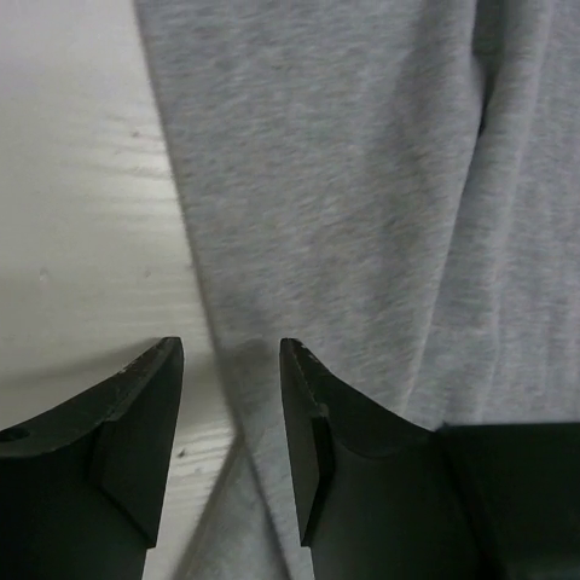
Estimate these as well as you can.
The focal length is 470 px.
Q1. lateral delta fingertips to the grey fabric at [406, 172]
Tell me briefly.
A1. Just about 6.7 centimetres to the right.

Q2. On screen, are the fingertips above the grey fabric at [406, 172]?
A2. No.

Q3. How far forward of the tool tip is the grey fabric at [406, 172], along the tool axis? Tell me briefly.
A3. 6.8 centimetres forward.

